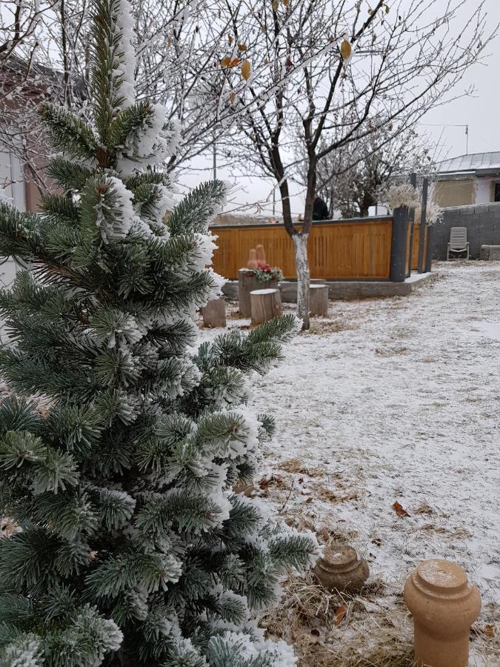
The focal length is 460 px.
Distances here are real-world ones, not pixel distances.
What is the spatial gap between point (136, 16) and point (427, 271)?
1356 cm

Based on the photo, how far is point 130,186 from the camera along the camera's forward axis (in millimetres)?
1335

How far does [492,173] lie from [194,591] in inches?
1211

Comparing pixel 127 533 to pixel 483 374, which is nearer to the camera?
pixel 127 533

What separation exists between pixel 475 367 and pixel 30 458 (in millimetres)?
5949

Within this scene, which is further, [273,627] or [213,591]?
[273,627]

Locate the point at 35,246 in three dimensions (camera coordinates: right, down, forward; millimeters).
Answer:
(-573, -232, 1233)

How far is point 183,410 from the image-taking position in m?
1.48

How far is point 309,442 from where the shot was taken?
4.03m

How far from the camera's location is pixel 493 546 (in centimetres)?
254

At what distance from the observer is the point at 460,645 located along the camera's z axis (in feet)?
5.56

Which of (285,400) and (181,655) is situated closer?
(181,655)

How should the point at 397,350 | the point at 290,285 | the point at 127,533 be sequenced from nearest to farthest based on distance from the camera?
the point at 127,533, the point at 397,350, the point at 290,285

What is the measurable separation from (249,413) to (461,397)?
4.38m

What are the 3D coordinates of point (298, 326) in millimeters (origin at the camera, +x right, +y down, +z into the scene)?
(153, -22, 1469)

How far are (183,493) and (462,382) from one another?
4907 millimetres

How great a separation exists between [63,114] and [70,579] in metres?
1.26

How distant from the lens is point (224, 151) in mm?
7352

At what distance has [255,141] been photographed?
298 inches

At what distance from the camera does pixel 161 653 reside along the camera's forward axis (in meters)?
1.23

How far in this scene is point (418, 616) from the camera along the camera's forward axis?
5.45ft

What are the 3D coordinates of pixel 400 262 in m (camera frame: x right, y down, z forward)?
(3.70, -1.74, 11.39)

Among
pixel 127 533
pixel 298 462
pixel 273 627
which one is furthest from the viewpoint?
pixel 298 462
